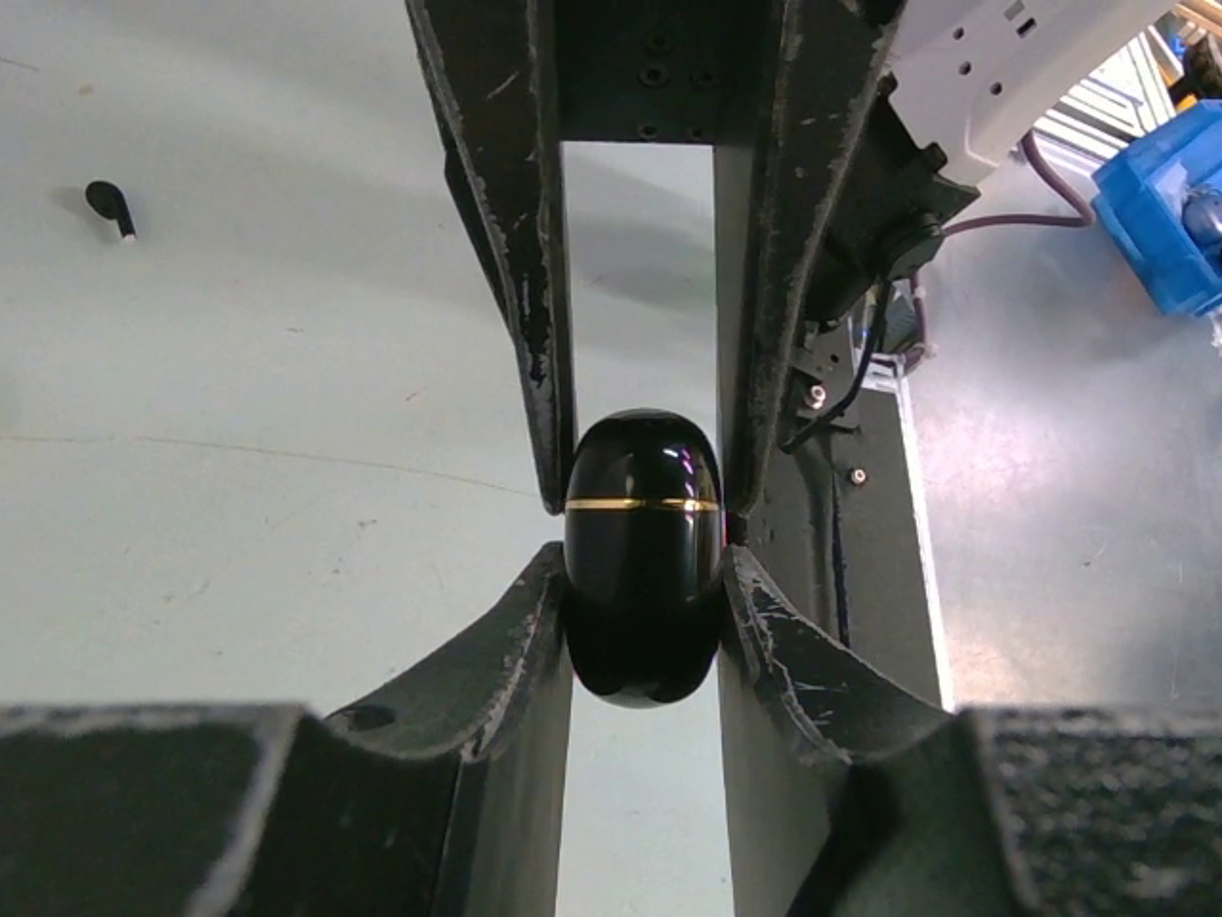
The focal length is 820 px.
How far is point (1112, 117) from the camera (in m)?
0.859
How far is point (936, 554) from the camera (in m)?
0.499
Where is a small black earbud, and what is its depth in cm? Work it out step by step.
Pixel: (105, 201)
Edge pixels: (89, 183), (134, 227)
Apparent size = sqrt((134 - 89)^2 + (227 - 183)^2) = 63 px
Real size: about 2.8 cm
Distance = focal length * real size / apparent size = 820 * 2.8 / 63 = 36.4 cm
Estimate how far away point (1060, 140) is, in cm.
79.2
